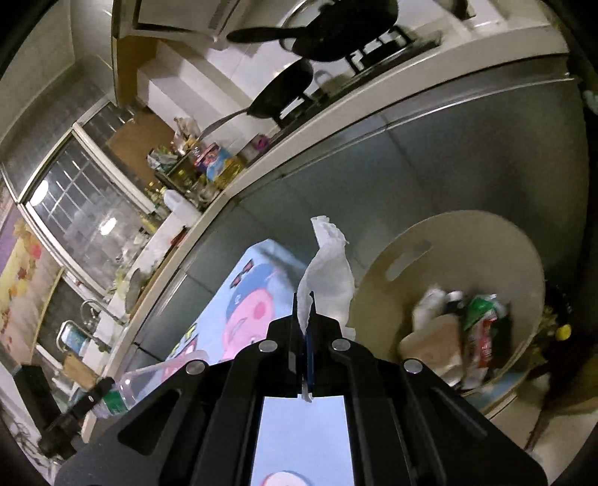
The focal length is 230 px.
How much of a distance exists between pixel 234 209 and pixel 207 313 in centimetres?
57.6

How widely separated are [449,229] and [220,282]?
86.7cm

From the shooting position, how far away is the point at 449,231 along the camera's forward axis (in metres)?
0.243

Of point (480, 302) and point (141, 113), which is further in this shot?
point (141, 113)

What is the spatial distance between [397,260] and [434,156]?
207 mm

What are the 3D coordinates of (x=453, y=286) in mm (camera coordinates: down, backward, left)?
(61, -278, -221)

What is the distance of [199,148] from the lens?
1054 mm

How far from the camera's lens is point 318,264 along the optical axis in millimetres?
134

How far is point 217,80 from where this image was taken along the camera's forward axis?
37.99 inches

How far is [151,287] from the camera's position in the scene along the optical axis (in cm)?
77.2

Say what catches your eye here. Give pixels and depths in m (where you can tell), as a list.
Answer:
- white tissue (329,273)
- beige trash bin (411,254): 0.283 m

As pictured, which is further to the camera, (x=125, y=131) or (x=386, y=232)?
(x=125, y=131)

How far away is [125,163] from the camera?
1.150 metres

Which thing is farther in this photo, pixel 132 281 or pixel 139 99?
pixel 139 99

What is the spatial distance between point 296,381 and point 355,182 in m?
0.489

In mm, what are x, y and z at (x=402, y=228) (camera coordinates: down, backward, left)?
(-40, -537, -252)

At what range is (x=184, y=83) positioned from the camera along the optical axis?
100.5cm

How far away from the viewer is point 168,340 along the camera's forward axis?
2.519 ft
